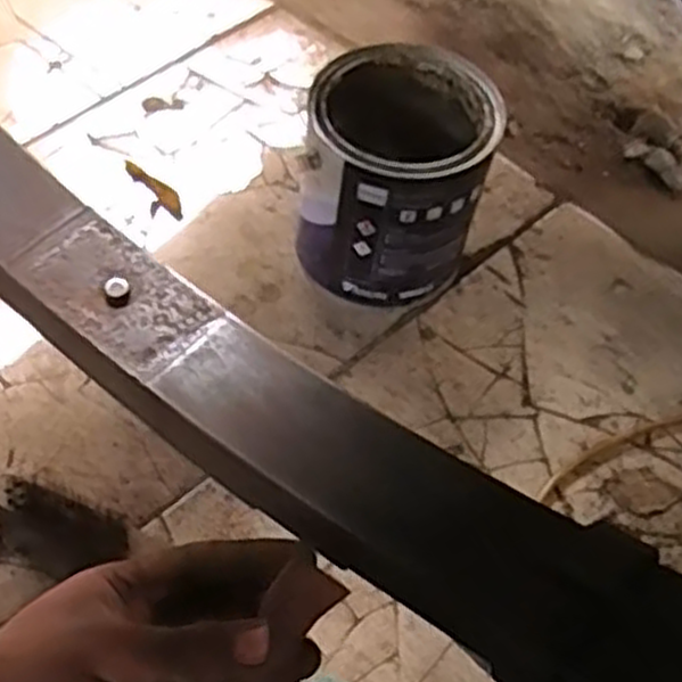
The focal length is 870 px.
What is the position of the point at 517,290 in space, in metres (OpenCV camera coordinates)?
(0.152, -0.041, 0.794)

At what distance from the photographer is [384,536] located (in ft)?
1.226

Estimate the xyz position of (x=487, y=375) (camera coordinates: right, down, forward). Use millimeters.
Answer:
(120, 30, 741)

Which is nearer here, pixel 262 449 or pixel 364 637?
pixel 262 449

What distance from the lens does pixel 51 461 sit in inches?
25.95

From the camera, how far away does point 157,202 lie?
32.55 inches

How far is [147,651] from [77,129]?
2.260ft

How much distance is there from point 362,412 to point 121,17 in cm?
70.7

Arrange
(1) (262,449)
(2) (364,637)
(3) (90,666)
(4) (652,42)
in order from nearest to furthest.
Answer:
(3) (90,666), (1) (262,449), (2) (364,637), (4) (652,42)

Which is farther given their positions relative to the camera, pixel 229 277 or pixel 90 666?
pixel 229 277

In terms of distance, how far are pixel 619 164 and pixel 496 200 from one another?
13.1cm

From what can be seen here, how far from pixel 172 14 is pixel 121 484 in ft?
1.830

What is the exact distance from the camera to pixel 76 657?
0.274m

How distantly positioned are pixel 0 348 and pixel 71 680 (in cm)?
49.3

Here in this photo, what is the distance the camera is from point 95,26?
95.8 cm

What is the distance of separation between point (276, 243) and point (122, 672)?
0.556 metres

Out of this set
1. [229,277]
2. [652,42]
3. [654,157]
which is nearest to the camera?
[229,277]

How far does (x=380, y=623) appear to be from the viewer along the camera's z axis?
61.1cm

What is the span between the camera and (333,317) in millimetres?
764

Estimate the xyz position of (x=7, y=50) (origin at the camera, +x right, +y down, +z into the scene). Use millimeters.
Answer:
(-350, -300, 928)

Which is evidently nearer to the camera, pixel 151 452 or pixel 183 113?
pixel 151 452

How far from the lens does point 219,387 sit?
42.3cm

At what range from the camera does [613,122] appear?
3.018ft
